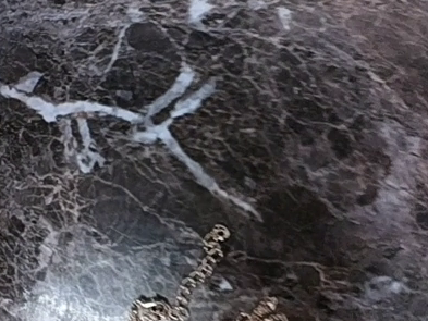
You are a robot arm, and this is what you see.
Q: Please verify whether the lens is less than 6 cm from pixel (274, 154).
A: no
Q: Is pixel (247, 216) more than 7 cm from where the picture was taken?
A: yes
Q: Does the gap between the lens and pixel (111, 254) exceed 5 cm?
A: yes
